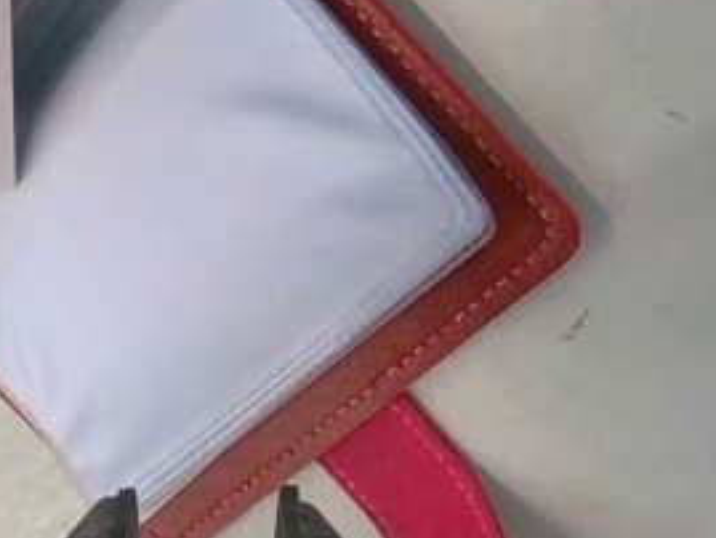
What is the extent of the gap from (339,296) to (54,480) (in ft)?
0.277

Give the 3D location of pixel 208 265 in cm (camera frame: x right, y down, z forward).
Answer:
(-2.4, 0.0, 18.3)

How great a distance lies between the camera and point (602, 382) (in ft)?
0.587

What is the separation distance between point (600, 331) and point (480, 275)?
0.065 ft

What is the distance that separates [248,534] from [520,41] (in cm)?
10.2

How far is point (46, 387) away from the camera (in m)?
0.203

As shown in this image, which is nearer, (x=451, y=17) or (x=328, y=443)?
(x=451, y=17)

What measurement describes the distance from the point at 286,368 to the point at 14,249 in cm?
5.3

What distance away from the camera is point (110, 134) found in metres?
0.181

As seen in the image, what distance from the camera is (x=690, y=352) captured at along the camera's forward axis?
6.82 inches

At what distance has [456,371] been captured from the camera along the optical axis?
18.6 cm

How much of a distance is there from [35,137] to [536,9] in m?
0.080

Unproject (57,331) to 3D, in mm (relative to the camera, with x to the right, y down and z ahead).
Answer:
(-53, 11, 198)

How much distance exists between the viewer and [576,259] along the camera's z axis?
17.4cm

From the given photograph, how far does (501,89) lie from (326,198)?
2.9cm

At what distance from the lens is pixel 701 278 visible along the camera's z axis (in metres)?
0.169

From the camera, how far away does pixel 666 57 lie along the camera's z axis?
0.161 m

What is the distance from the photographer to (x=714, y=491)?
7.03 inches

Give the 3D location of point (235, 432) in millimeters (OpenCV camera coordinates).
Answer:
(-21, 28, 190)
